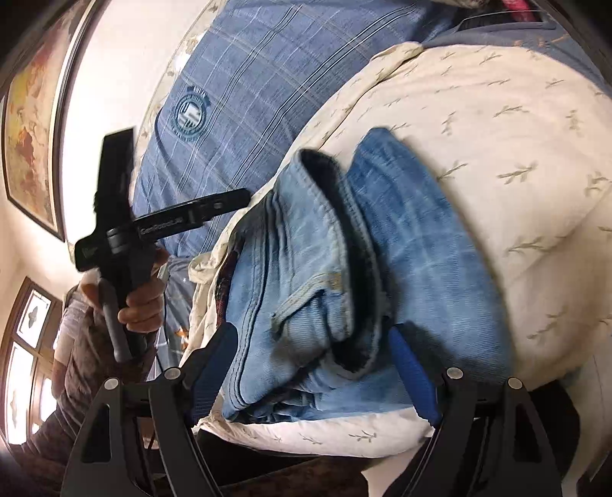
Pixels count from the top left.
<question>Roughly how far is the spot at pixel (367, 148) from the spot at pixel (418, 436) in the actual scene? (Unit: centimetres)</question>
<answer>19.9 centimetres</answer>
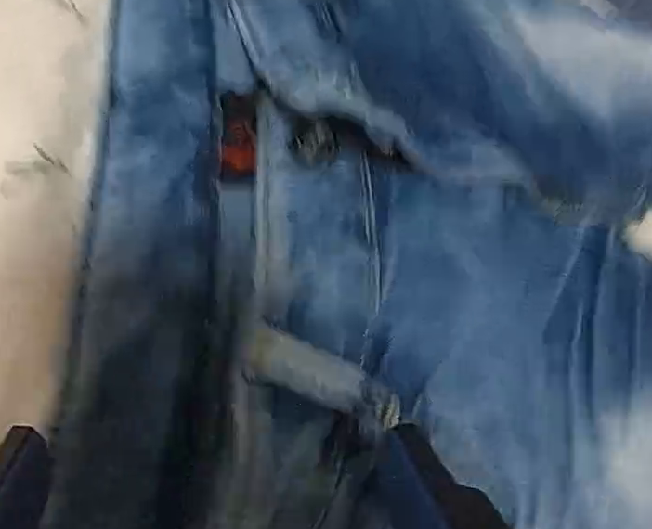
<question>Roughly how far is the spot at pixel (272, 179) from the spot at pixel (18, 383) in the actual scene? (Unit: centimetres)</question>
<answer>9.1 centimetres</answer>
